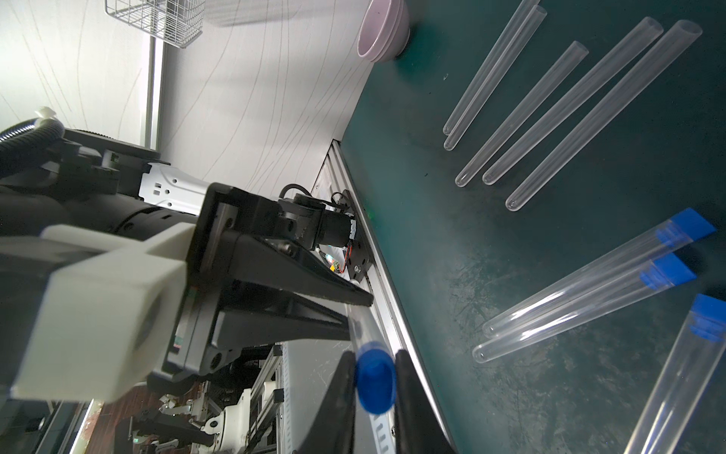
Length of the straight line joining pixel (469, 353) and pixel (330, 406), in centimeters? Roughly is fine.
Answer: 23 centimeters.
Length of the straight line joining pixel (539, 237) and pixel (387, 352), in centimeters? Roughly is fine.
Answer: 20 centimeters.
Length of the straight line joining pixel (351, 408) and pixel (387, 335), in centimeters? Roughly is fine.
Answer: 30 centimeters.
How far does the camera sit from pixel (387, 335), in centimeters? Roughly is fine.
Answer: 36 centimeters.
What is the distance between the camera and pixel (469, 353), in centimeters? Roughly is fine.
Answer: 25 centimeters.
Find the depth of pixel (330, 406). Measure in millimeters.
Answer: 69 millimeters.
